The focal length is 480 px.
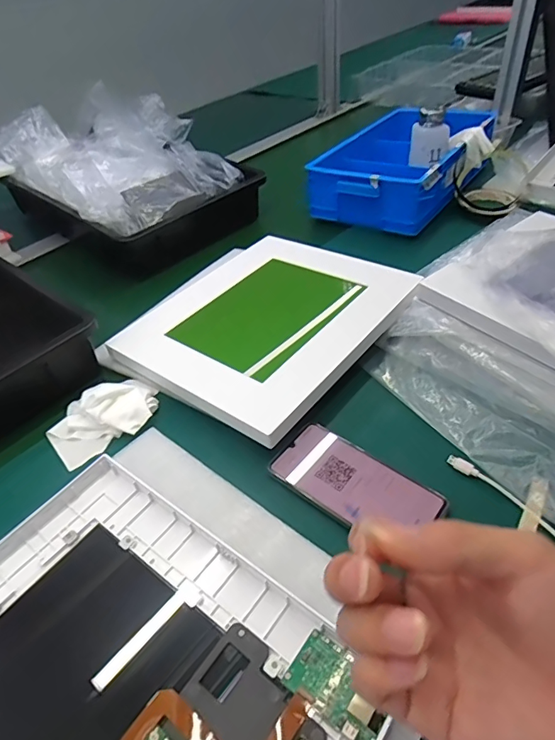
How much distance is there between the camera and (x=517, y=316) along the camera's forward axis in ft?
1.519

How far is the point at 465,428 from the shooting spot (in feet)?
1.509

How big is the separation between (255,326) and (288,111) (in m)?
0.851

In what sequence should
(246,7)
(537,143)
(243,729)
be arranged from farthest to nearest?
1. (246,7)
2. (537,143)
3. (243,729)

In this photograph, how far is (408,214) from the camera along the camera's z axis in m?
0.705

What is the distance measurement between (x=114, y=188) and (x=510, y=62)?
2.505ft

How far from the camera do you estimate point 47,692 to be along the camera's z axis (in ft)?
2.398

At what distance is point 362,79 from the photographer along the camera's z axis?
1.203 m

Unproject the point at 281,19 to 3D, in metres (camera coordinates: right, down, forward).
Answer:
(0.010, -0.852, 1.168)

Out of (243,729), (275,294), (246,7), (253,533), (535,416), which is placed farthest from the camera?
(246,7)

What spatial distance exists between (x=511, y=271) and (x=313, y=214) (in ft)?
1.268

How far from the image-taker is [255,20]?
4.009 feet

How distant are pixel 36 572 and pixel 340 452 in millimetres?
271

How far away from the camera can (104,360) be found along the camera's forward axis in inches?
22.17

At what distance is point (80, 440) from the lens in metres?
0.485

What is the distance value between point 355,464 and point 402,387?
4.40 inches

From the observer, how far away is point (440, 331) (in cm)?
51.7

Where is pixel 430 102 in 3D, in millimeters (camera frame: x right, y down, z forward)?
(351, -613, 1101)

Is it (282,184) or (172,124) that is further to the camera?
(282,184)

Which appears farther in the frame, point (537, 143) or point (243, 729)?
point (537, 143)

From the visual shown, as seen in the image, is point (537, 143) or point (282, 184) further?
point (282, 184)

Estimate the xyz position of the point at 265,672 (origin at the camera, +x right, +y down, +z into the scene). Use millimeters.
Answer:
(-8, 199, 317)
